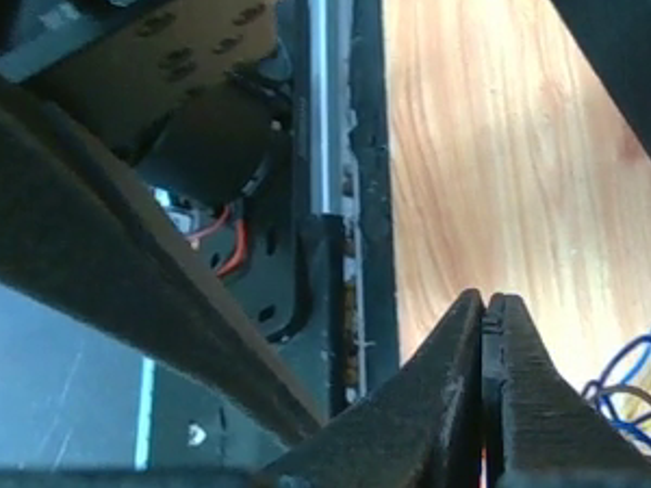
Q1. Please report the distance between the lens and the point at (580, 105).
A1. 335 mm

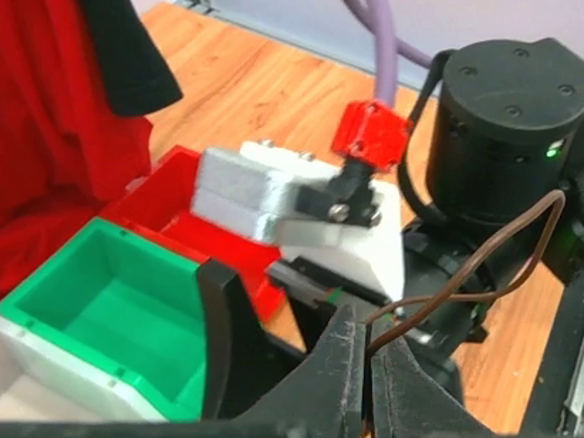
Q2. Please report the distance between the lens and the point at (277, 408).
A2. 86 mm

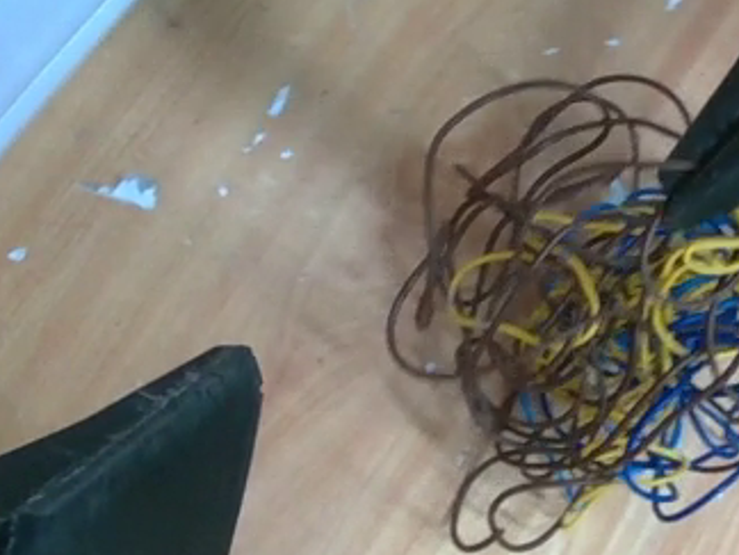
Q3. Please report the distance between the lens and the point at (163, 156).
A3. 244 mm

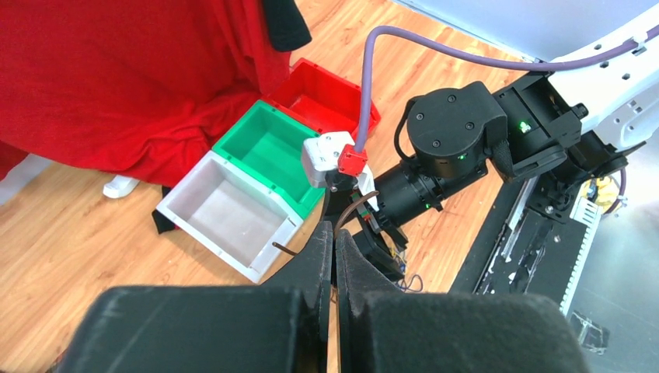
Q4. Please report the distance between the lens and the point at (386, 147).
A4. 631 mm

